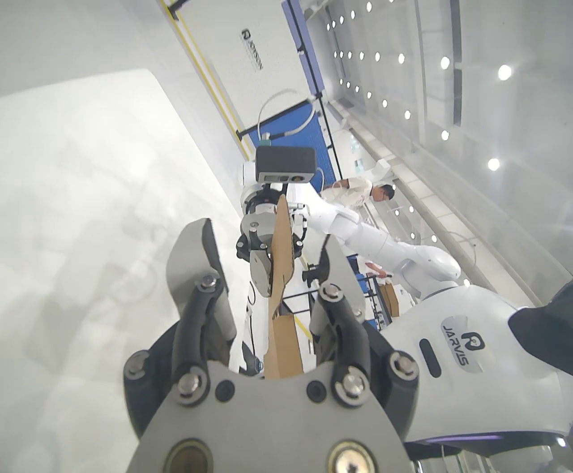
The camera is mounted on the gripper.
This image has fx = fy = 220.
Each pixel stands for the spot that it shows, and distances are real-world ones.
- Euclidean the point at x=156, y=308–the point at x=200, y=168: 0.4 m.
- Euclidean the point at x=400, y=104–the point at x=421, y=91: 0.8 m.
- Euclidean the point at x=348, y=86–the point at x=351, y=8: 1.8 m.
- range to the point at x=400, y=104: 4.8 m.
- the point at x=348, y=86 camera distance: 6.2 m.
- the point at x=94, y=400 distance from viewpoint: 0.2 m.
